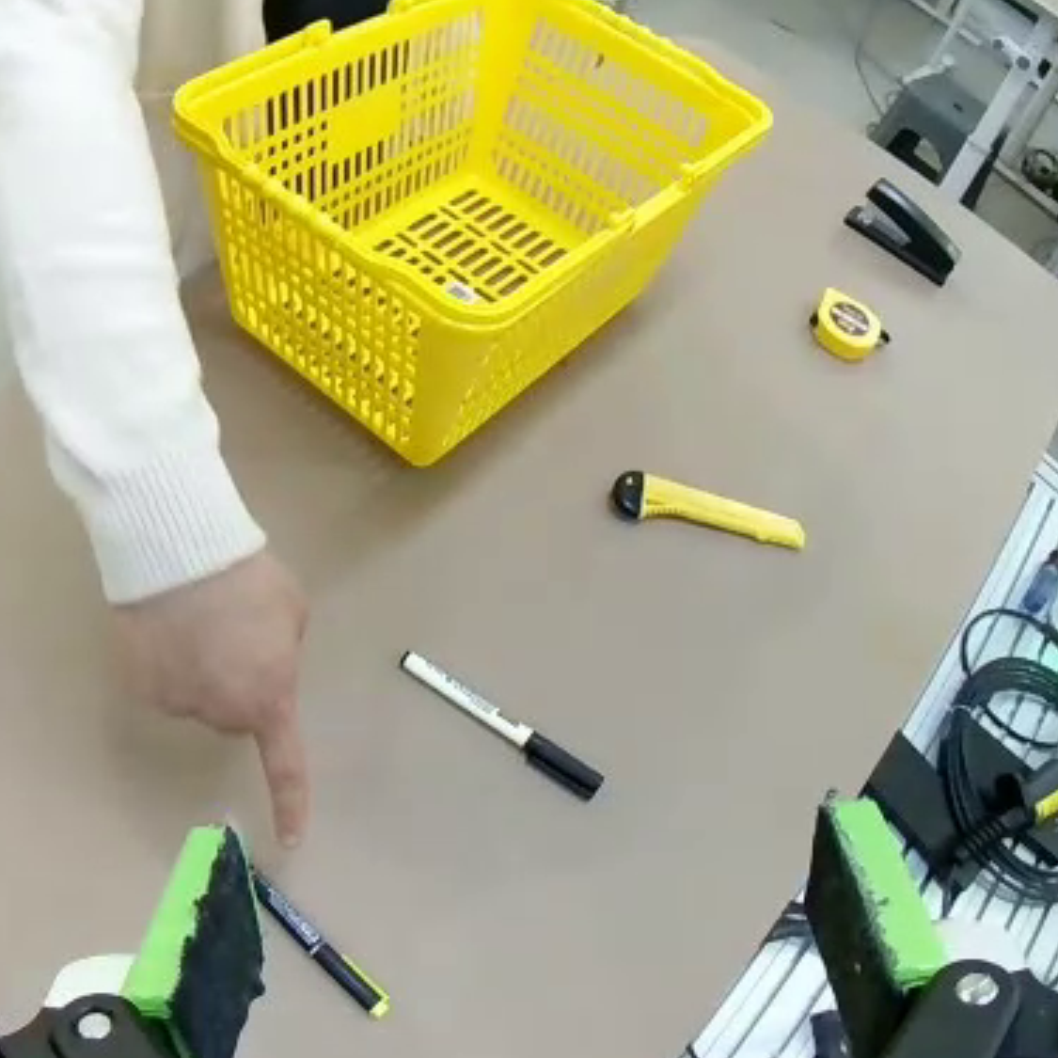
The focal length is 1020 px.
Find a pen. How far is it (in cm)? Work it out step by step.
Position in the image: (562, 765)
Opposite edges: (401, 660), (596, 789)
Apparent size = √((596 - 401)² + (789 - 660)²) = 234 px
Physical size ≈ 13.6 cm
Depth = focal length · physical size / apparent size = 1020 · 13.6 / 234 = 59.3 cm
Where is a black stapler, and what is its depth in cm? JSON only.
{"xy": [887, 218], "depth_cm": 94.2}
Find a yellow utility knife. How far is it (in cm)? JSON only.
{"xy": [644, 497], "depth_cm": 68.7}
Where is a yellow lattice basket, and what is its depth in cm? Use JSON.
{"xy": [450, 181], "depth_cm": 82.1}
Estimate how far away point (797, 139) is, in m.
1.013
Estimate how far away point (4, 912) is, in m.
0.468
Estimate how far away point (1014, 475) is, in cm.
81.7
